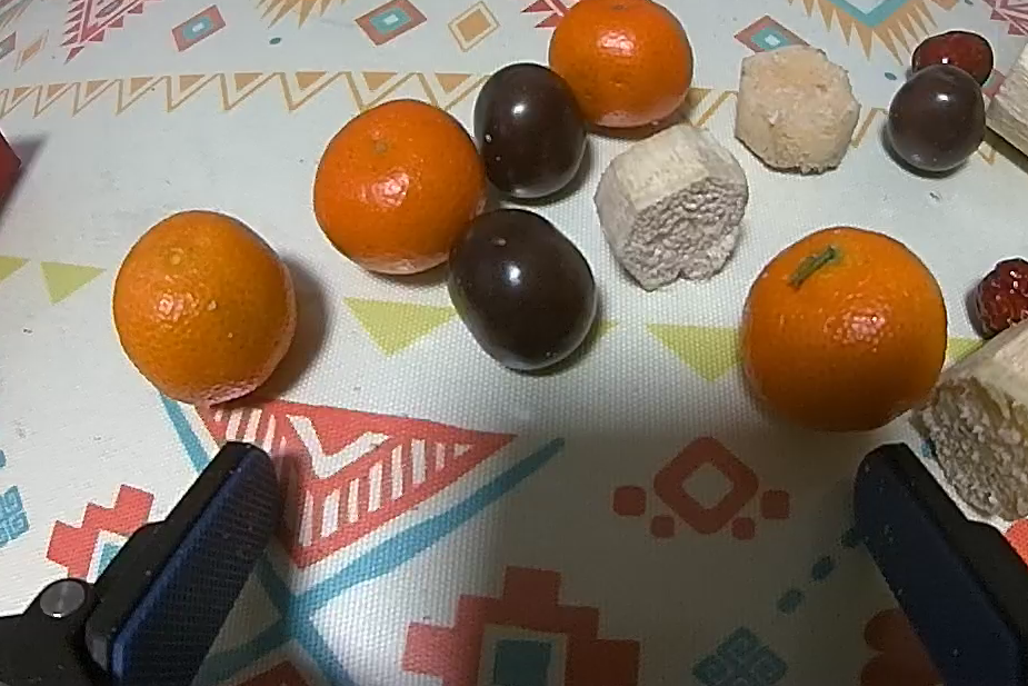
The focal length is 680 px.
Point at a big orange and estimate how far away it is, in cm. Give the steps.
Pixel: (619, 50)
Edge pixels: (549, 61), (691, 61)
Size in pixels = 691 - 549 = 142 px
Actual size ≈ 3.2 cm
Distance = focal length · actual size / size in pixels = 680 · 3.2 / 142 = 15.3 cm
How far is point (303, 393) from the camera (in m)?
0.122
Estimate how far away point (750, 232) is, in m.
0.145
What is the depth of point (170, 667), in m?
0.065
